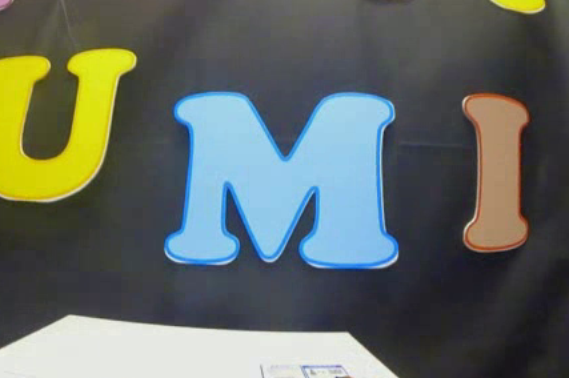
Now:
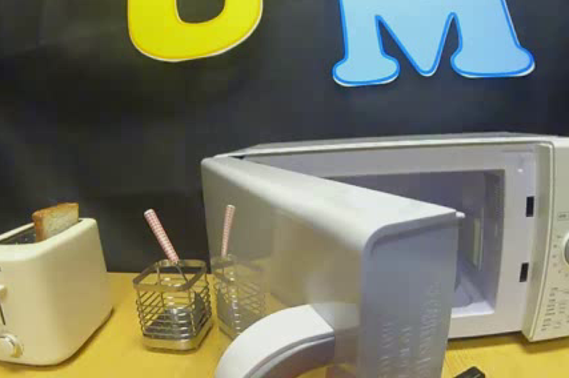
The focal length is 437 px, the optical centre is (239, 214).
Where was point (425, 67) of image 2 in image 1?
[268, 251]
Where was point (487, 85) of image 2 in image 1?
[338, 275]
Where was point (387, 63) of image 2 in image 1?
[226, 241]
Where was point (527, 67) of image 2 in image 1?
[388, 258]
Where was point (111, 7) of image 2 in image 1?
out of view
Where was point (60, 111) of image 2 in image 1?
out of view
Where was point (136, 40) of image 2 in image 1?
out of view
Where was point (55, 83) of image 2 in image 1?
out of view
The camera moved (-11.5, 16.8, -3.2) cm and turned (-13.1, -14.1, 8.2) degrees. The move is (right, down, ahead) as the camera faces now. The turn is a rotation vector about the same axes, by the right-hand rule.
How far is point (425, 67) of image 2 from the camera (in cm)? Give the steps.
Match in image 1: (268, 251)
Lens distortion: too large to triangulate
Estimated depth ≈ 62.1 cm
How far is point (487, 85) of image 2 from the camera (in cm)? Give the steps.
Match in image 1: (338, 275)
Lens distortion: too large to triangulate
Estimated depth ≈ 59.6 cm
